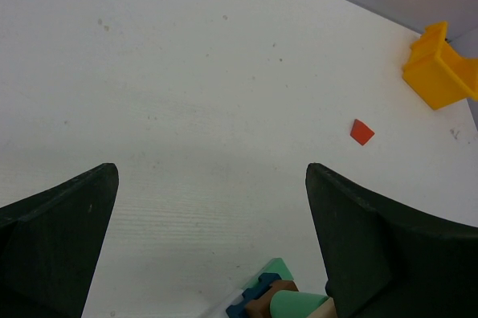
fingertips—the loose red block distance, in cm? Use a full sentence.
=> Distance from the claw tips to the loose red block is estimated at 43.1 cm.
